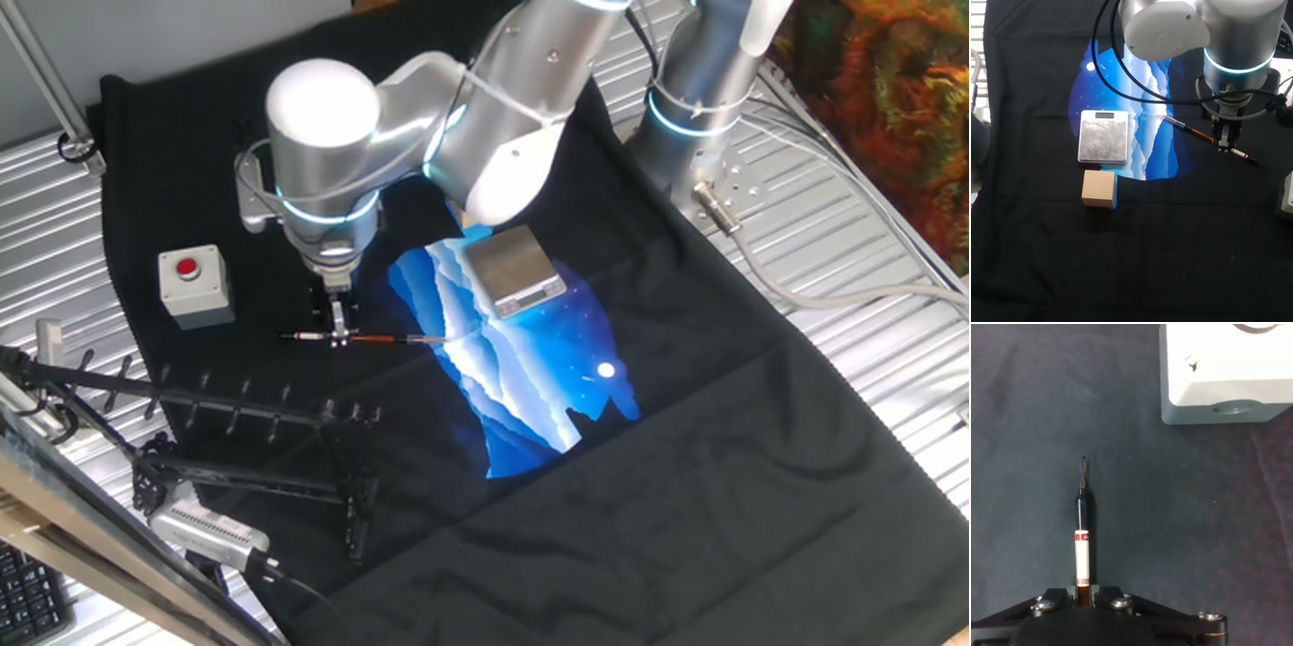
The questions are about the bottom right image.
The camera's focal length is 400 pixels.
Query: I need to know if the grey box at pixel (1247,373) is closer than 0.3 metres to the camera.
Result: Yes.
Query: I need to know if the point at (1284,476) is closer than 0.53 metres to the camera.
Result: Yes.
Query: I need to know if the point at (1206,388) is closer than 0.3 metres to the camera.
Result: Yes.
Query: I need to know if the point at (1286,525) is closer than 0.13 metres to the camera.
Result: No.
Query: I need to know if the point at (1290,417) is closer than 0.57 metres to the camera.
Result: Yes.
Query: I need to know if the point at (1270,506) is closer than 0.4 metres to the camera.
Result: Yes.
